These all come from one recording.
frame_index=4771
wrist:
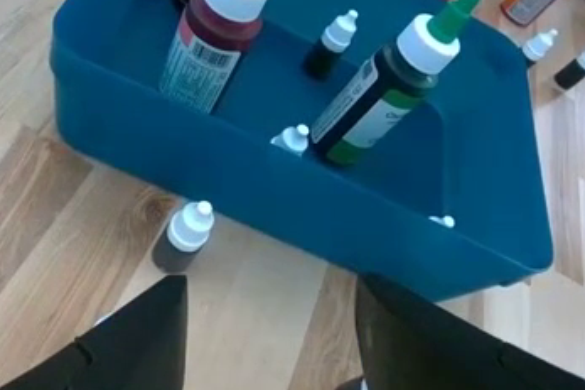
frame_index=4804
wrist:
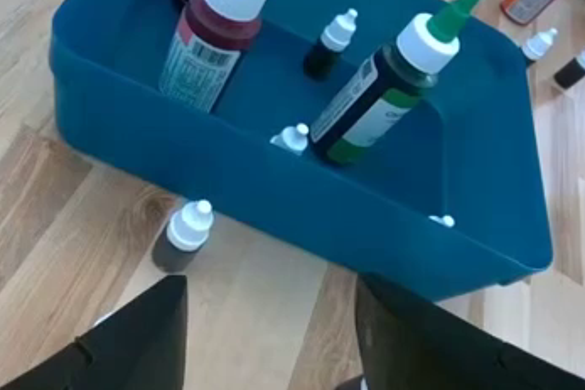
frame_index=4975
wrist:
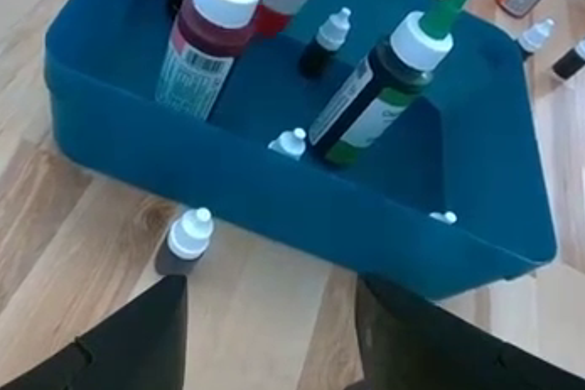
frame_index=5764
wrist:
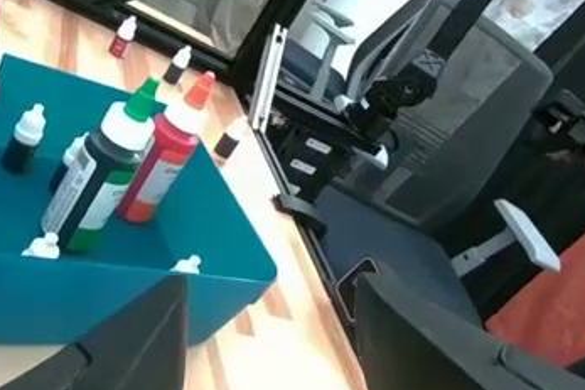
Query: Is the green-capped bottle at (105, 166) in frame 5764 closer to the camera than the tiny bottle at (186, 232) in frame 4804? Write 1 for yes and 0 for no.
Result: 0
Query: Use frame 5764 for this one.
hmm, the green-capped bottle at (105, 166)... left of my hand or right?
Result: left
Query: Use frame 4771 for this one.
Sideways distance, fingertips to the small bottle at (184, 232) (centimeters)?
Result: left 2.9 cm
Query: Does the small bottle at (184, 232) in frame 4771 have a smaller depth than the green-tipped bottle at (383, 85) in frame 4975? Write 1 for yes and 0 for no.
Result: 1
